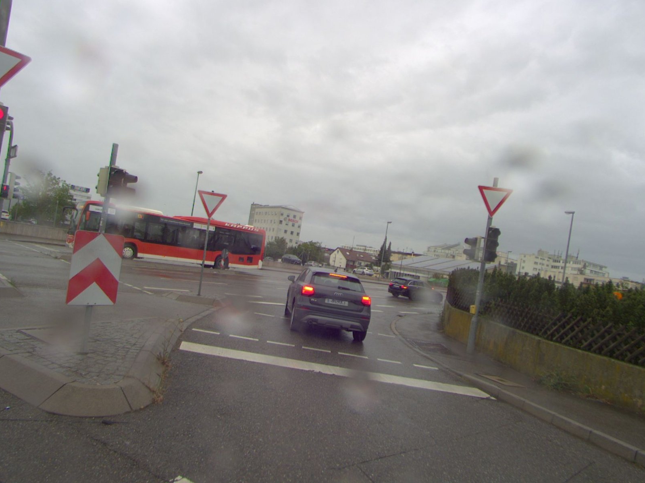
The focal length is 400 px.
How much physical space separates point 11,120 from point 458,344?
11248 millimetres

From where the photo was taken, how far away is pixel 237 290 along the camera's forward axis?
16.2 meters

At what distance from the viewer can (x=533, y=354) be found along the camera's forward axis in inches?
319

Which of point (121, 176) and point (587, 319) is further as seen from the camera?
point (121, 176)

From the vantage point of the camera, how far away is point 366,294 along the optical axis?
28.9 ft

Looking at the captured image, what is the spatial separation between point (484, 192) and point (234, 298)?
831cm

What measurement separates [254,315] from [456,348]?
210 inches

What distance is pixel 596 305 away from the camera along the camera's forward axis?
7.30 m

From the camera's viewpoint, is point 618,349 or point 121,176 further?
point 121,176

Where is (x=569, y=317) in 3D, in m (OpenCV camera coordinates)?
(4.69, 1.39, 7.70)

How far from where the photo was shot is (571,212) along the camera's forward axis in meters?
30.5

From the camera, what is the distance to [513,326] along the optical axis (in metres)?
9.83

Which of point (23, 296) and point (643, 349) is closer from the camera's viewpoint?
point (643, 349)

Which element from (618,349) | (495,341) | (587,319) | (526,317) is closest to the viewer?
(618,349)

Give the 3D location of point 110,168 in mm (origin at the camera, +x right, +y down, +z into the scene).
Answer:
(-4269, -1408, 7899)

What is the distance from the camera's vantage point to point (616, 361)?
6671mm

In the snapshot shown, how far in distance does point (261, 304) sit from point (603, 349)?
9.15 meters

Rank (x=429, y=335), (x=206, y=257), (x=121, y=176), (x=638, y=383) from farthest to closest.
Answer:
(x=206, y=257) > (x=429, y=335) > (x=121, y=176) > (x=638, y=383)

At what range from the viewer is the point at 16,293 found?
7.58 meters

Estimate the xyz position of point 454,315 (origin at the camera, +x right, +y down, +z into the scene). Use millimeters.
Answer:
(4123, 2238, 12570)

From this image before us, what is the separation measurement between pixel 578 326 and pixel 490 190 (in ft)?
12.5

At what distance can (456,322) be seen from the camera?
12.3 meters

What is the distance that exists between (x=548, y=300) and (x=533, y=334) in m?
0.82
